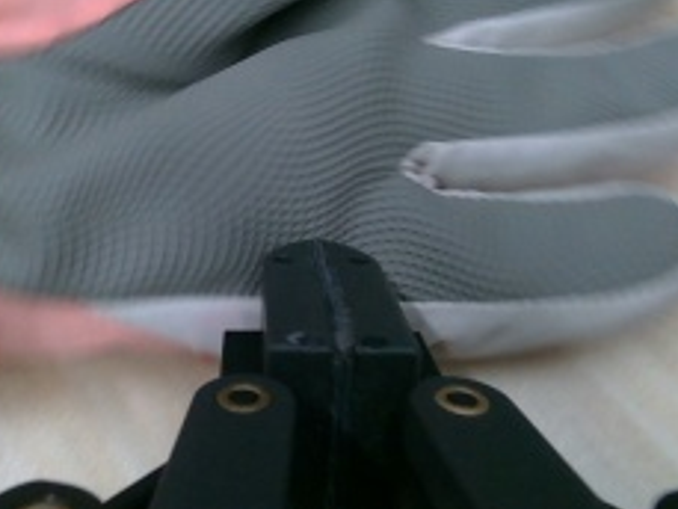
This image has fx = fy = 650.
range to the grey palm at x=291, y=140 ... 0.09m
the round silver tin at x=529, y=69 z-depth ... Not in the image
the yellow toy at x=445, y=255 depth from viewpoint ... Not in view
